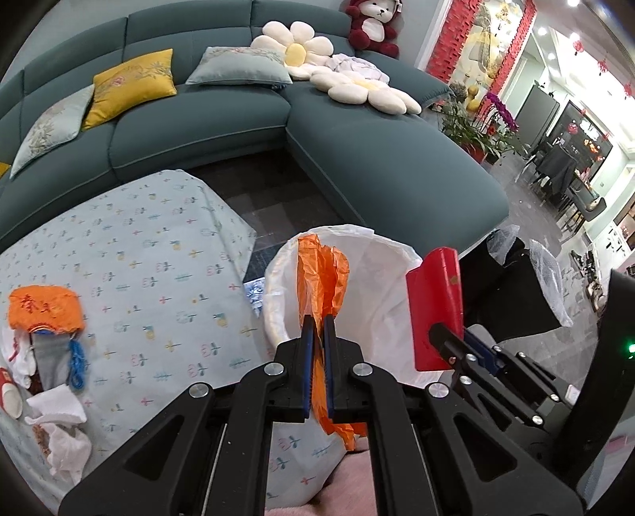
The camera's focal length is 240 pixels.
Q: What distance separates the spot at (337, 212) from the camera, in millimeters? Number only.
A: 791
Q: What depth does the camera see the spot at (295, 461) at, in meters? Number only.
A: 0.196
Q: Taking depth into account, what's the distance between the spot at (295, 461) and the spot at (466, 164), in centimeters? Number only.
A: 103.9
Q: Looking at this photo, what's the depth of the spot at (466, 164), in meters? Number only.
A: 0.793
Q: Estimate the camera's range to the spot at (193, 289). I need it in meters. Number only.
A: 0.287
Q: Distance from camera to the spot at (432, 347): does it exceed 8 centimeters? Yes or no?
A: Yes
